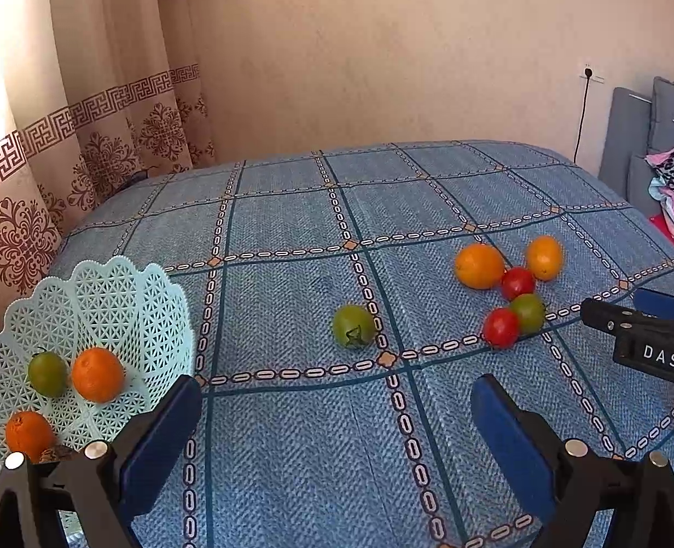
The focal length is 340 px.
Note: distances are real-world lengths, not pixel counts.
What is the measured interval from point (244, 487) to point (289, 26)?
1.152m

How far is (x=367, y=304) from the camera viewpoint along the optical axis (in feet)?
0.844

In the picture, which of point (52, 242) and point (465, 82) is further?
point (465, 82)

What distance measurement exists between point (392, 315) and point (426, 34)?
1092mm

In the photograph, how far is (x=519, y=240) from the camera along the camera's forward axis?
31.0 cm

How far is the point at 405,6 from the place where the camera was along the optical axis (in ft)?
2.748

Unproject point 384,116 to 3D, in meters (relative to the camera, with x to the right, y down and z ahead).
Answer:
(0.166, -0.543, 1.069)

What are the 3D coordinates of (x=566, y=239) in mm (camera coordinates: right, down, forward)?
(248, -39, 302)

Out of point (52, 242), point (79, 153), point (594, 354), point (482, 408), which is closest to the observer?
point (482, 408)

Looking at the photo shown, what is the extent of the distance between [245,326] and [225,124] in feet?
3.319

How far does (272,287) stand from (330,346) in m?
0.077

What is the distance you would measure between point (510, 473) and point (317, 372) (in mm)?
151

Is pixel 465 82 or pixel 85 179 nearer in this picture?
pixel 85 179

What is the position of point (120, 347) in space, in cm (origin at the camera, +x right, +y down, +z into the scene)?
(-16.7, 5.5, 21.7)

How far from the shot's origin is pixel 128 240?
339 mm

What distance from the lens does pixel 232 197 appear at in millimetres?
395

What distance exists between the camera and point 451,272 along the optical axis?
282 mm

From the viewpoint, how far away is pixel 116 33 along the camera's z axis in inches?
17.45

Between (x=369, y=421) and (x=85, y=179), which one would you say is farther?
(x=85, y=179)

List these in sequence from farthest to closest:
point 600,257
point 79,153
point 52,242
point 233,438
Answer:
1. point 79,153
2. point 52,242
3. point 600,257
4. point 233,438

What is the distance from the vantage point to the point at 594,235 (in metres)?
0.303

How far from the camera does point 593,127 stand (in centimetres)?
108.3

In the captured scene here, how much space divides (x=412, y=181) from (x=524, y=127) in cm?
105.2
